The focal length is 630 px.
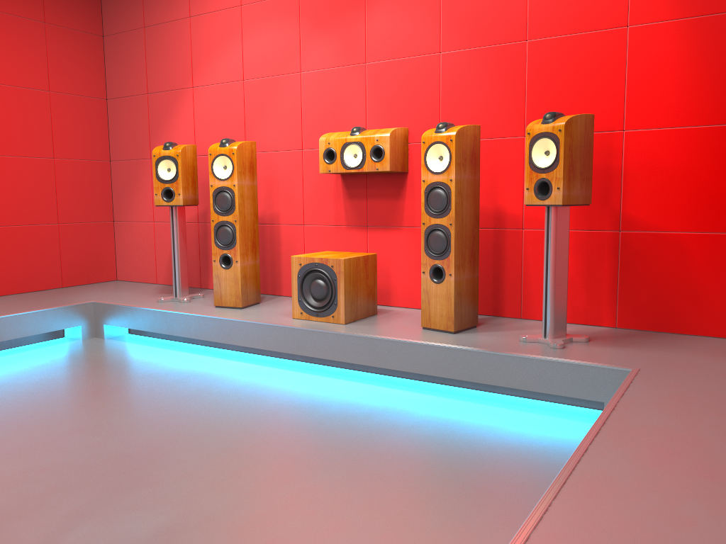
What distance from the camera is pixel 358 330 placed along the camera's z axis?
3254 millimetres

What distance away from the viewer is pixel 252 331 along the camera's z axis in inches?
139

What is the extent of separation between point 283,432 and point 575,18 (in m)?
2.47

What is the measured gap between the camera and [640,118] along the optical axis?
10.1ft

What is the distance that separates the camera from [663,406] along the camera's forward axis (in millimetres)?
2040

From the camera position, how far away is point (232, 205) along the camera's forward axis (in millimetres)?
3829

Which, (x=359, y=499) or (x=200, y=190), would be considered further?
(x=200, y=190)

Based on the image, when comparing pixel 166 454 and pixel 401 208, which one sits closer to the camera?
pixel 166 454

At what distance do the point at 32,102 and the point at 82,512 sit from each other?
12.3 ft

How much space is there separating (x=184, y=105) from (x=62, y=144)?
1.03m

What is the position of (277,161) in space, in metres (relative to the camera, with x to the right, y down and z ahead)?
(-0.58, -0.76, 4.30)

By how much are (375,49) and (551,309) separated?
1944 mm

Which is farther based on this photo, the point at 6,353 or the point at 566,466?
the point at 6,353

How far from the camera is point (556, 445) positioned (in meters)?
2.36

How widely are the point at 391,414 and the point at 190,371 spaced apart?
4.20 ft

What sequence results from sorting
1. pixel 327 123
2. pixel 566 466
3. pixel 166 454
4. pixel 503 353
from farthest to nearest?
1. pixel 327 123
2. pixel 503 353
3. pixel 166 454
4. pixel 566 466

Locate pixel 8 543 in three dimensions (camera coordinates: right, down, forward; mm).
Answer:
(-974, 746, 1725)

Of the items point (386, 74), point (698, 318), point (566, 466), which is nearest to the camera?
point (566, 466)

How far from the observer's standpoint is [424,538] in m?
1.73

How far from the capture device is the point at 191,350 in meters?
3.90

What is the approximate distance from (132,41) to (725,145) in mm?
4207

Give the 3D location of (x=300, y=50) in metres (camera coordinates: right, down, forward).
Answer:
(-0.40, -1.44, 4.10)

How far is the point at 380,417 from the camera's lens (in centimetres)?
268
